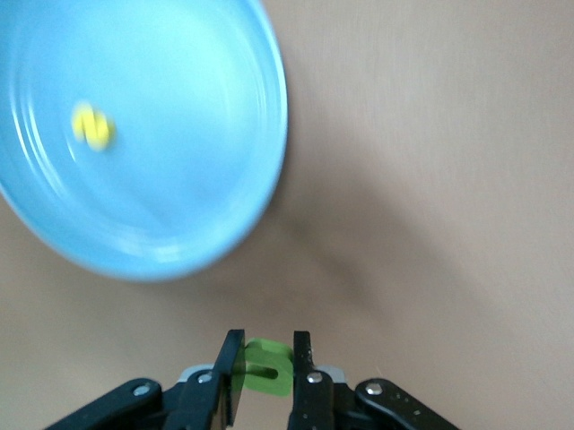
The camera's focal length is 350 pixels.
**How far from the camera would you say the blue plate at 180,162 is in mm?**
215

**What depth would a depth sensor at the camera report for the spot at 38,73 in mm?**
214

**Depth of the spot at 181,262 from the viewer in mm?**
209

**Is the spot at 500,90 less than 100 mm from the camera?**
No.

**Tell me the distance from the viewpoint to the spot at 375,50. In mm, please.**
189

